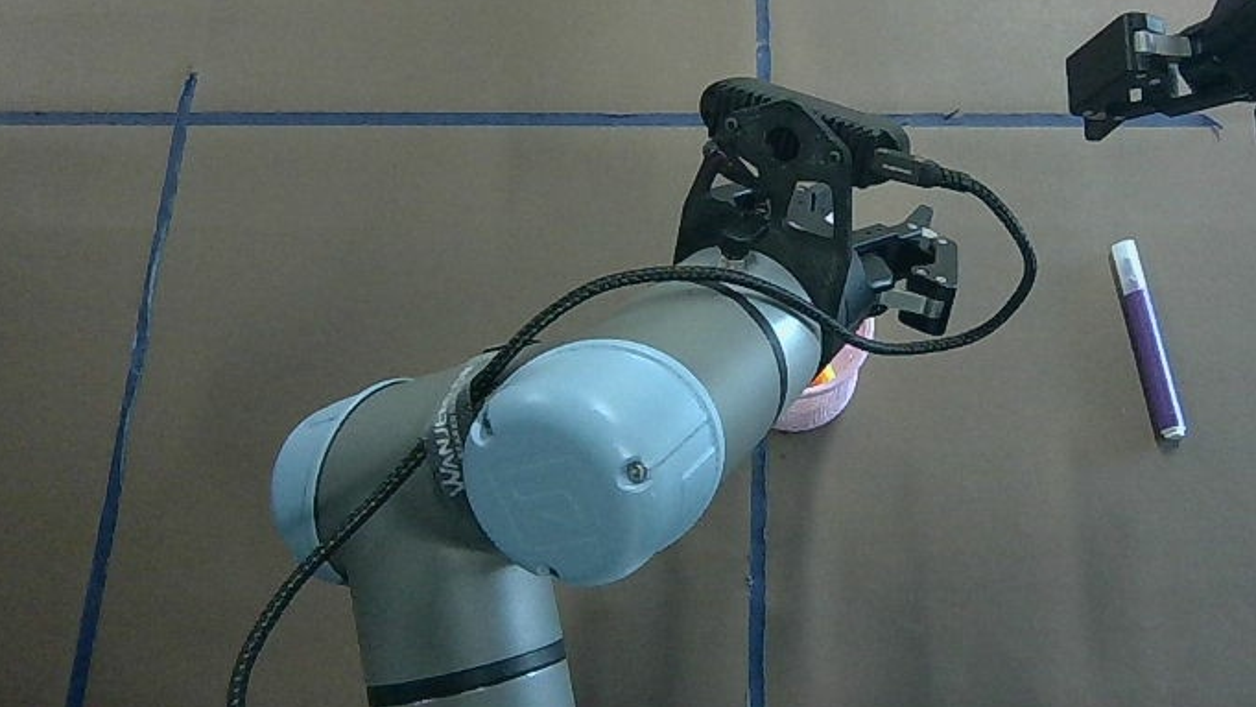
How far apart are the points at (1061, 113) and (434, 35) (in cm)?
44.9
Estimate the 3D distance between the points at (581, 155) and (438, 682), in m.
0.480
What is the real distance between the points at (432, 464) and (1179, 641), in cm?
50.5
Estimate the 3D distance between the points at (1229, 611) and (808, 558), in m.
0.258
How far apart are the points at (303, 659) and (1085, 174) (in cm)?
58.8
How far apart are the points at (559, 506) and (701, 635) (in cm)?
38.6
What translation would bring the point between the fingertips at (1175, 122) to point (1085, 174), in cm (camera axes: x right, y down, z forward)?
0.8, 0.8, 23.6
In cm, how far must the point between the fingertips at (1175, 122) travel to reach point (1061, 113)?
25.3
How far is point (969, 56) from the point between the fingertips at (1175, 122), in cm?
28.9
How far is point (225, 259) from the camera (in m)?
0.857
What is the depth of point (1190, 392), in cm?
83.0
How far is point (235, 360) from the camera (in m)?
0.828
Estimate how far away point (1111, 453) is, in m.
0.820
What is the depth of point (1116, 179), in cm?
88.5
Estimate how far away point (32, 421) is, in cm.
81.9
